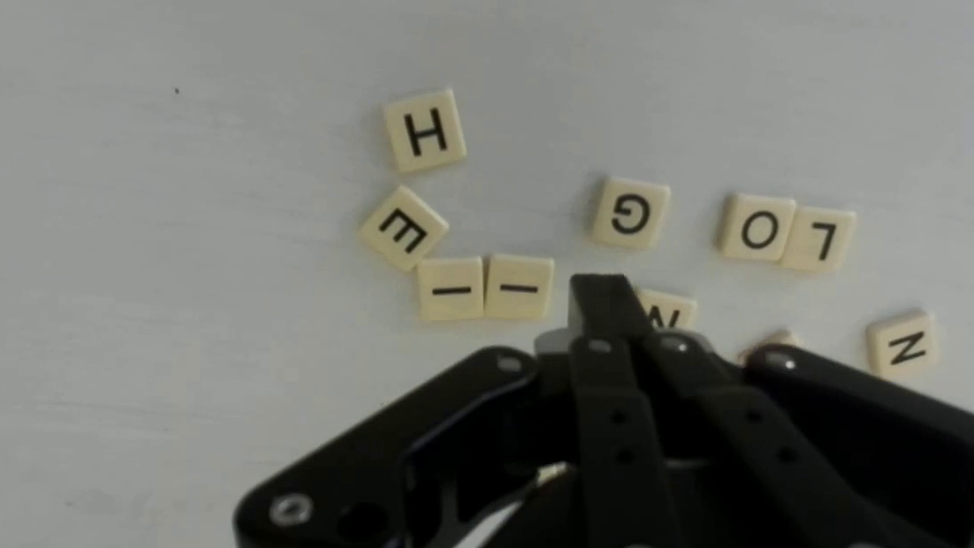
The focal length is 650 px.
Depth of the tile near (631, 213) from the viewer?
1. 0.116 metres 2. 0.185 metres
2
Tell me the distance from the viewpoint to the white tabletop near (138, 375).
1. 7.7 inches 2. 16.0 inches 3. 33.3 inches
1
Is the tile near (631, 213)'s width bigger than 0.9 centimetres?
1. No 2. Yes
2
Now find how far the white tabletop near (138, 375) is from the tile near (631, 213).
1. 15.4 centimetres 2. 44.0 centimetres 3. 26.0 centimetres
1
